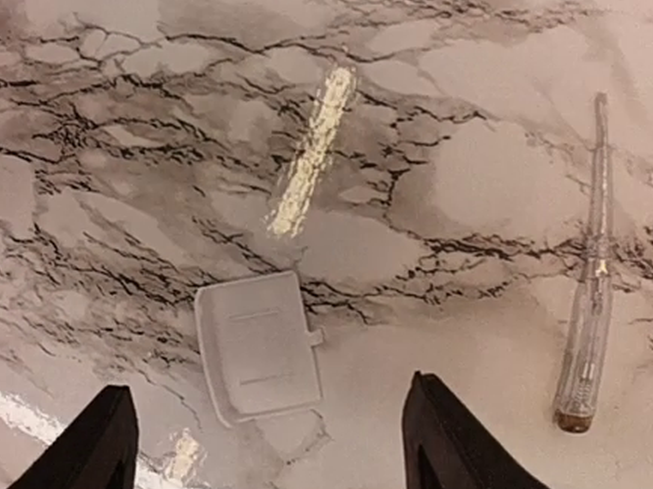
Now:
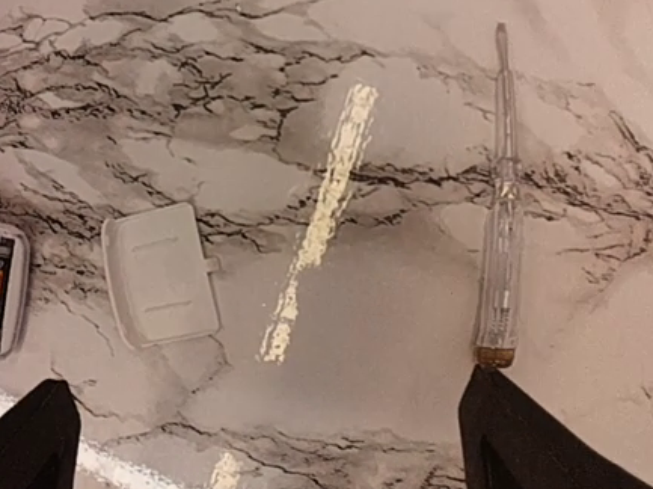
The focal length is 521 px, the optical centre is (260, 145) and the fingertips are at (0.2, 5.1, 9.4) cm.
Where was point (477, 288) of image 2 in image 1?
[563, 357]
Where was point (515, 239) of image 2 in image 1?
[602, 313]
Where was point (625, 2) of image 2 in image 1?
out of view
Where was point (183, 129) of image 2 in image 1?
[284, 185]
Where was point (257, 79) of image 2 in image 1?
[367, 134]
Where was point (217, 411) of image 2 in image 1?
[312, 480]
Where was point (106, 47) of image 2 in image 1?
[188, 77]
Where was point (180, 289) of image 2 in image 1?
[280, 361]
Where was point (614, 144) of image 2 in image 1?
out of view
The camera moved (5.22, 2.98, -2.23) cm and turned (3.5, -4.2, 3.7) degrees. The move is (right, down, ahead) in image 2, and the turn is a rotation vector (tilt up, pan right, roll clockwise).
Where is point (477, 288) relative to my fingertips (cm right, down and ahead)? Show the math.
Match in image 1: (563, 357)
Lens distortion: too large to triangulate
Depth ≈ 17.1 cm
Right of the camera ≈ 7.8 cm
Down from the camera ≈ 5.1 cm
Offset = (right, down, depth) − fingertips = (7.8, 5.1, 17.1) − (0.2, 5.1, 9.4) = (7.6, 0.0, 7.7) cm
Between the fingers? no
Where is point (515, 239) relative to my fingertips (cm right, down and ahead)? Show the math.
Match in image 1: (602, 313)
Lens distortion: too large to triangulate
Depth ≈ 17.2 cm
Right of the camera ≈ 9.3 cm
Down from the camera ≈ 3.4 cm
Offset = (right, down, depth) − fingertips = (9.3, 3.4, 17.2) − (0.2, 5.1, 9.4) = (9.1, -1.7, 7.8) cm
Between the fingers? no
